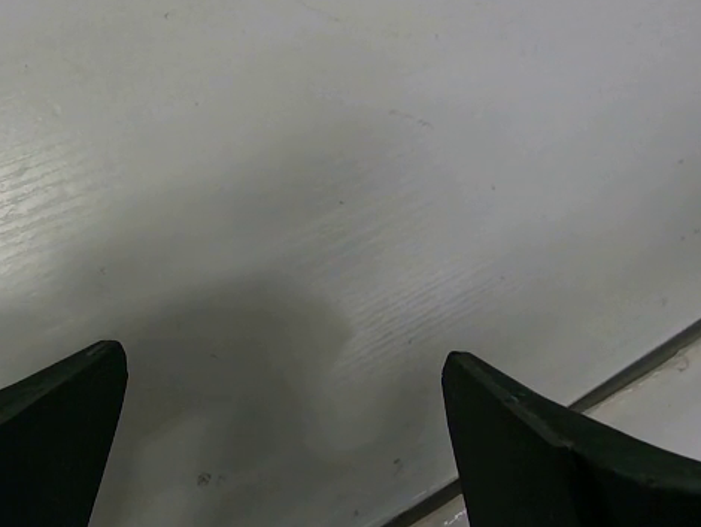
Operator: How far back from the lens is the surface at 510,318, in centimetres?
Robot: Roughly 20.0 centimetres.
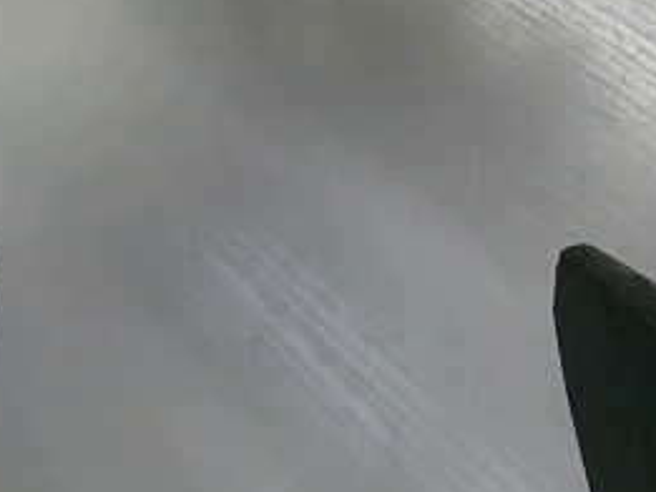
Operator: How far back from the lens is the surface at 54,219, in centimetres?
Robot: Roughly 38.4 centimetres.
